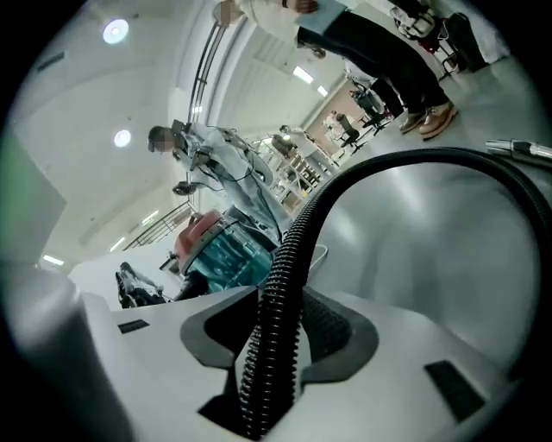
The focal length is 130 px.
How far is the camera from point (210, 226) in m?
0.435

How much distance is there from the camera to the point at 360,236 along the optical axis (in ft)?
1.167

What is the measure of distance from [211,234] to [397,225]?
1.758 feet

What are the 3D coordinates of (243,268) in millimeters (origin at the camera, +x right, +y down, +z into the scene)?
(-119, 157, 419)

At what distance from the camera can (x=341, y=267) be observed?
1.074ft

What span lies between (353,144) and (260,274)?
12.900ft

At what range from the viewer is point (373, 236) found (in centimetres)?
31.1

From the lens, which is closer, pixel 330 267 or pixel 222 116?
pixel 330 267

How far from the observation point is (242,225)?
53.0cm

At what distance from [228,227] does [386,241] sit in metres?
0.476

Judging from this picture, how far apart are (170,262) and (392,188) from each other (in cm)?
189.7

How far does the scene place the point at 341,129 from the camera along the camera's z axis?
306.4 cm

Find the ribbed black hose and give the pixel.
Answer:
(297,243)

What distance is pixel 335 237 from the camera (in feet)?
1.531

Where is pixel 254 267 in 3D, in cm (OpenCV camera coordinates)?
(-8.7, 15.6, 43.7)

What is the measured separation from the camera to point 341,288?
10.76 inches

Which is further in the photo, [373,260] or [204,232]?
[204,232]
